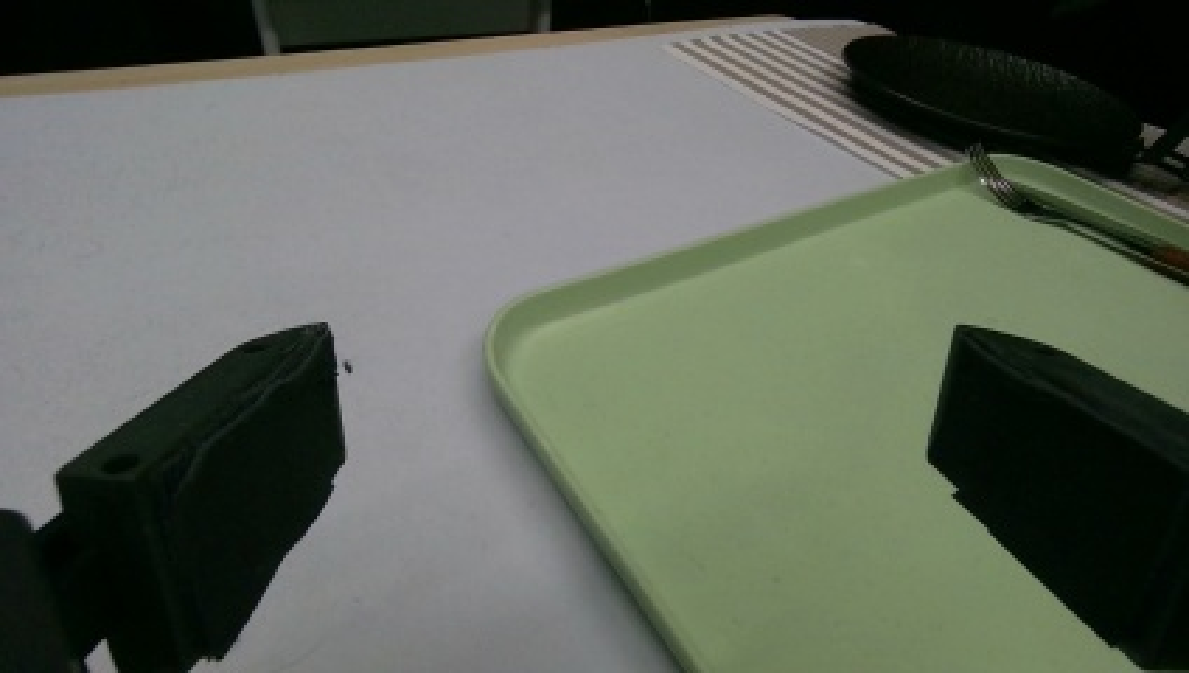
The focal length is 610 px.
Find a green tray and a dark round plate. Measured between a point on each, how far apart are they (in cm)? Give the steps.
Green tray: pixel (716, 377), depth ~ 22.4 cm
Dark round plate: pixel (963, 91), depth ~ 48.6 cm
Gap across the image ~ 32.9 cm
Depth gap = 48.6 - 22.4 = 26.2 cm
Total distance = sqrt(gap across the image**2 + depth gap**2) = sqrt(32.9**2 + 26.2**2) = 42.1 cm
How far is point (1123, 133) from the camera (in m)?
0.413
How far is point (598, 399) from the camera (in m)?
0.210
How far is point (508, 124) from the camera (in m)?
0.368
